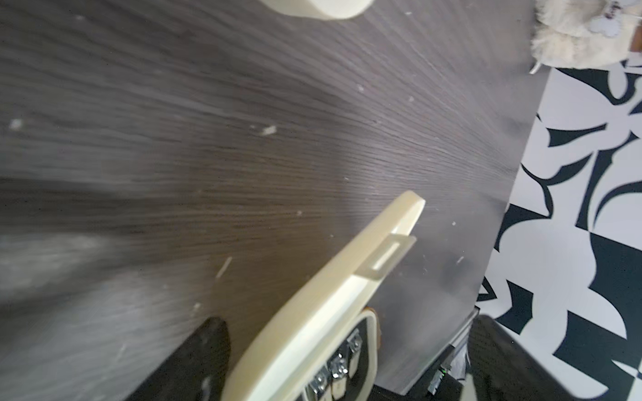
Query: How much further away from here is the point at 637,82 than the point at 396,306?
A. 47.1 cm B. 25.6 cm
Result: B
Query: Which is closer to the camera if you compare the point at 612,23 and the point at 569,254?
A. the point at 612,23 B. the point at 569,254
Result: A
Query: I need to know which of the point at 133,15 and the point at 570,111 is farther from the camera.
A. the point at 570,111 B. the point at 133,15
Result: A
